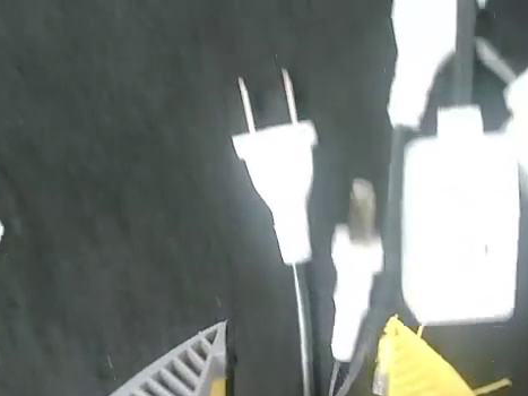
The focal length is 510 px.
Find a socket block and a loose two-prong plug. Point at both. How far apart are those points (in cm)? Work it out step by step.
Socket block: pixel (460, 226), depth ≈ 13.9 cm
Loose two-prong plug: pixel (274, 169), depth ≈ 15.8 cm
Difference in the image plane ≈ 5.4 cm
Depth difference = 15.8 − 13.9 = 1.9 cm
Straight-line distance = √(difference in the image plane² + depth difference²) = √(5.4² + 1.9²) = 5.7 cm
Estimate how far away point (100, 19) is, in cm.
15.4
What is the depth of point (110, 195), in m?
0.164
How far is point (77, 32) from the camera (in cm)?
15.5
